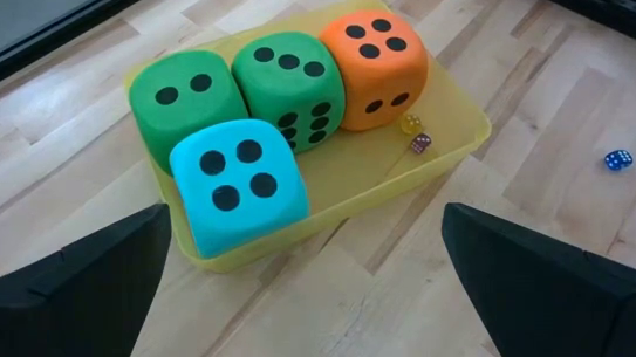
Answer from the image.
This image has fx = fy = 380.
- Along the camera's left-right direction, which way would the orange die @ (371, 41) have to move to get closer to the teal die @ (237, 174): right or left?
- Left.
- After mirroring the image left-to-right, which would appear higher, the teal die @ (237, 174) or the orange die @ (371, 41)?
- The orange die.
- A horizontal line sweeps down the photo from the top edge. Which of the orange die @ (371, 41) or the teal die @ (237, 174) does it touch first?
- The orange die.
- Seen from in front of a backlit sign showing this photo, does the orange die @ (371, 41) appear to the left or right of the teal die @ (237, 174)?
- Right.
